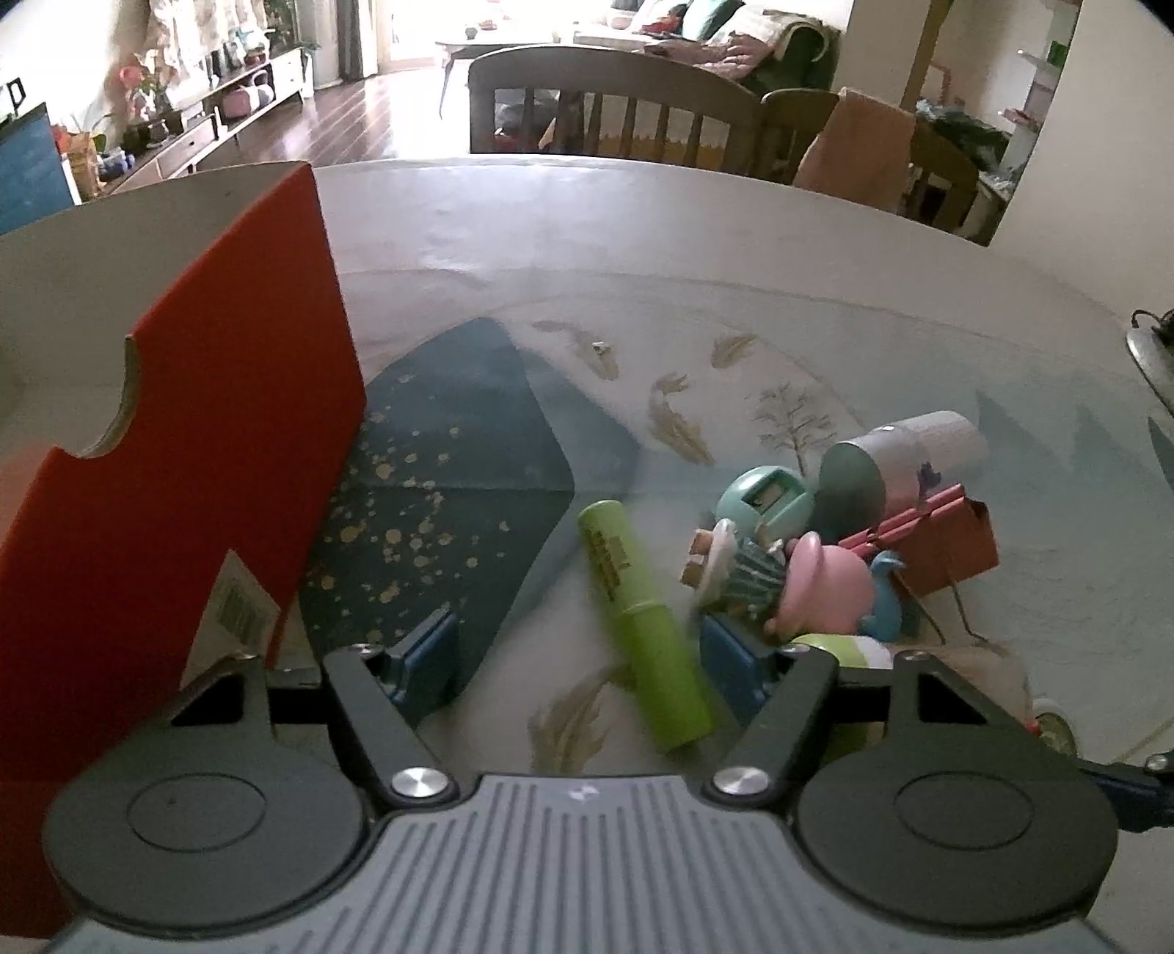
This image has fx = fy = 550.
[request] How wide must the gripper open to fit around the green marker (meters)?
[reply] Roughly 0.019m.
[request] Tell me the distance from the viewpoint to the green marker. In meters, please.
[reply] 0.147m or so.
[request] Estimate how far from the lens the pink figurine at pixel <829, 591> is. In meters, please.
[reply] Somewhere near 0.154m.
